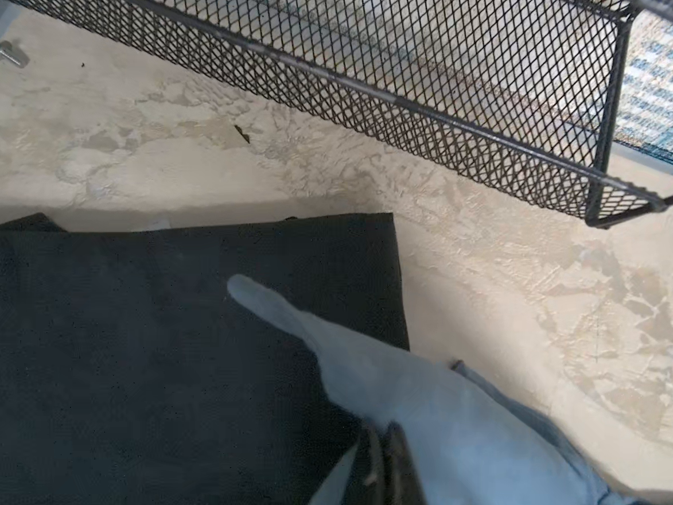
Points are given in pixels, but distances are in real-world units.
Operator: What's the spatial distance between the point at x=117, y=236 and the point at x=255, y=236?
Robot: about 0.071 m
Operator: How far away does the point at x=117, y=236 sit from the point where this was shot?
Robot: about 0.219 m
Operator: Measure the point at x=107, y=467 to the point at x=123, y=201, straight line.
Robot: about 0.132 m
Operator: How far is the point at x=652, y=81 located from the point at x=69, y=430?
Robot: about 0.390 m
